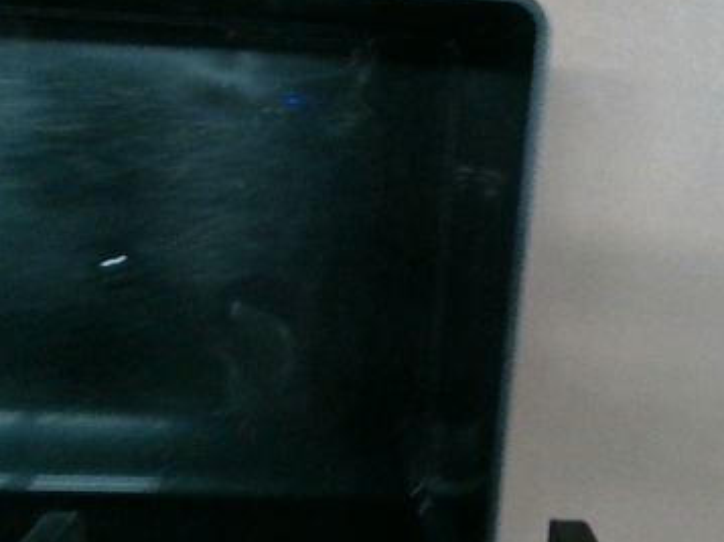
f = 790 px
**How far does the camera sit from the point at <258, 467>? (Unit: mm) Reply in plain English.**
378 mm from the camera.

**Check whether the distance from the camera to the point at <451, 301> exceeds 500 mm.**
no

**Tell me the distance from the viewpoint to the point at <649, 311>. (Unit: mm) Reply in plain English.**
Close to 374 mm.

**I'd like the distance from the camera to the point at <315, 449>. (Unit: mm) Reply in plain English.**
Looks like 379 mm.

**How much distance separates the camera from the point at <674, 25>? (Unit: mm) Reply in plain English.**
Looks like 344 mm.

